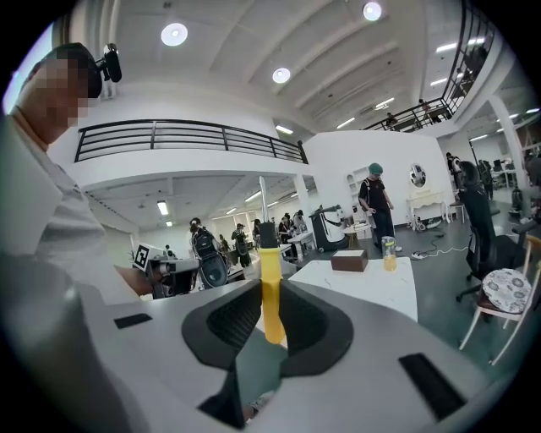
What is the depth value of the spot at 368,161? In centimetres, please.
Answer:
That's 285.7 centimetres.
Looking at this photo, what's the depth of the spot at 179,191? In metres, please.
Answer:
I'd say 2.836 metres.
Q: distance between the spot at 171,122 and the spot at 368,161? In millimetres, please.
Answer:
I get 4808 millimetres.
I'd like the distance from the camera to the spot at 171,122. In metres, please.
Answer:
Estimated at 1.798 metres.
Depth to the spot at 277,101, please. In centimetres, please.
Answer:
418.9 centimetres, roughly.
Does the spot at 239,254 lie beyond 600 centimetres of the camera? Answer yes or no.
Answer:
No
